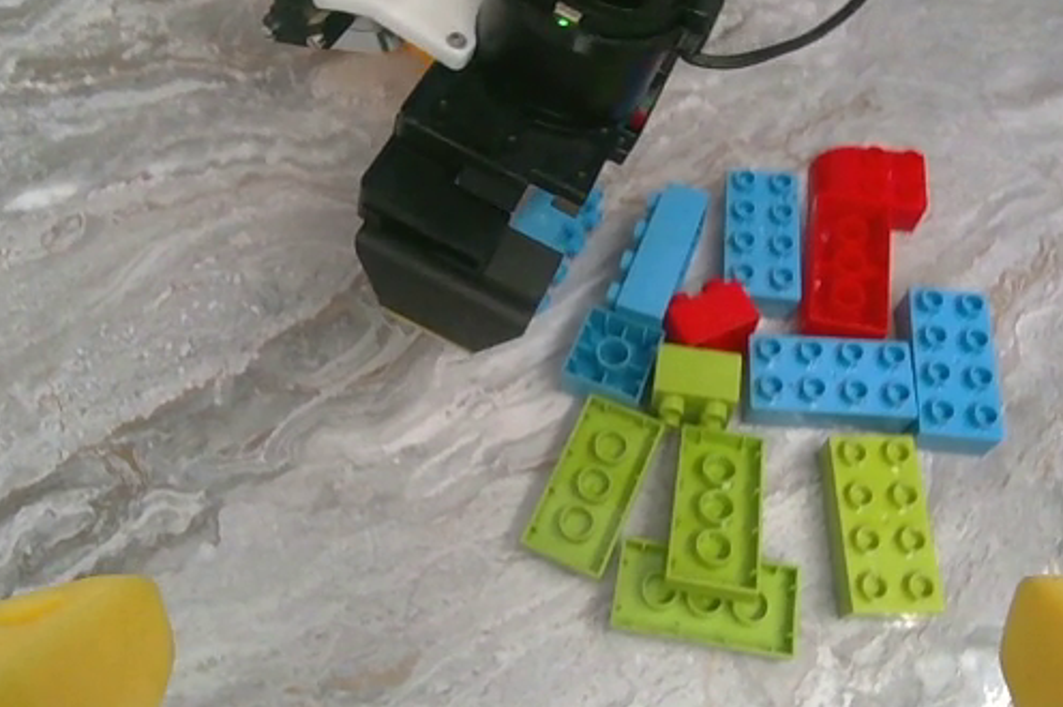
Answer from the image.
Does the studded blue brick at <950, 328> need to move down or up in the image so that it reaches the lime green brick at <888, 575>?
down
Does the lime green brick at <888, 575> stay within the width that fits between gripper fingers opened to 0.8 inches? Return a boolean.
false
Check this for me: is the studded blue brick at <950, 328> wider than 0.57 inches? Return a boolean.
true
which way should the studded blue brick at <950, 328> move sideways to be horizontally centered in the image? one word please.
left
